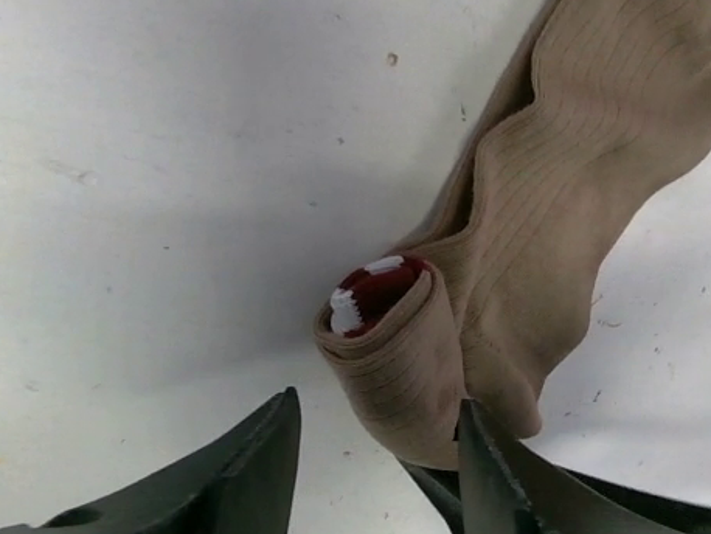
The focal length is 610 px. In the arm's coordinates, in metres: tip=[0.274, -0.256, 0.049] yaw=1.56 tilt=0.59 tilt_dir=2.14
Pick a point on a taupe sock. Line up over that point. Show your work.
Taupe sock: pixel (615, 148)
Where the gripper would land: (361, 388)
Gap right in the picture ~ 0.096 m
Gap up in the picture ~ 0.045 m
Picture right, in the arm's axes = (cos(yaw), sin(yaw)) = (cos(1.56), sin(1.56)) = (0.011, 1.000)
Picture up, in the arm's axes = (-sin(yaw), cos(yaw)) = (-1.000, 0.011)
Move = gap right * picture right + gap up * picture up = 0.096 * (0.011, 1.000) + 0.045 * (-1.000, 0.011) = (-0.044, 0.096) m
Target = tip + move = (0.274, -0.256) + (-0.044, 0.096) = (0.230, -0.160) m
Length of the move = sqrt((-0.044)**2 + 0.096**2) = 0.106 m
Lined up already (within 0.02 m)? 0.106 >= 0.02, so no
